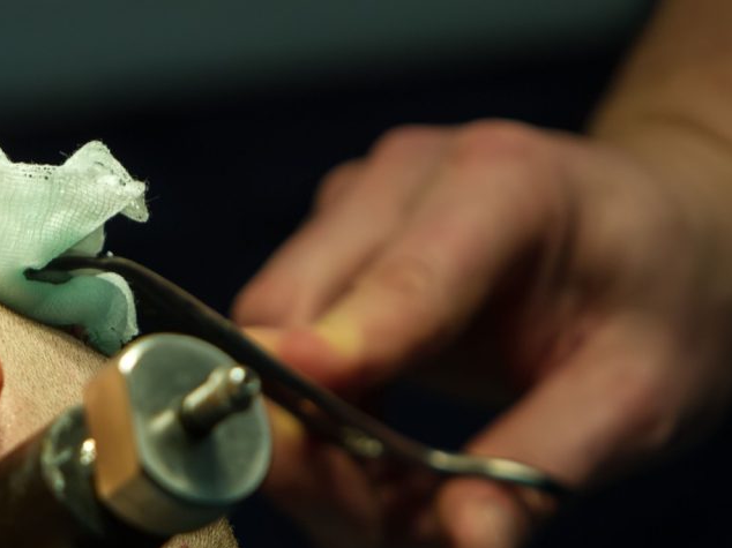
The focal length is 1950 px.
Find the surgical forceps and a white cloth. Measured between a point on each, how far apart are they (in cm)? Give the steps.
Surgical forceps: at (291, 383), depth ≈ 46.6 cm
White cloth: at (37, 223), depth ≈ 49.1 cm
Offset in the image plane ≈ 7.4 cm
Depth offset = 49.1 - 46.6 = 2.5 cm
Distance = sqrt(offset in the image plane^2 + depth offset^2) = sqrt(7.4^2 + 2.5^2) = 7.8 cm
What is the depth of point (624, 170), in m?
0.584
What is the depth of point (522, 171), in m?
0.551
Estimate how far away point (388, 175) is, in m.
0.575
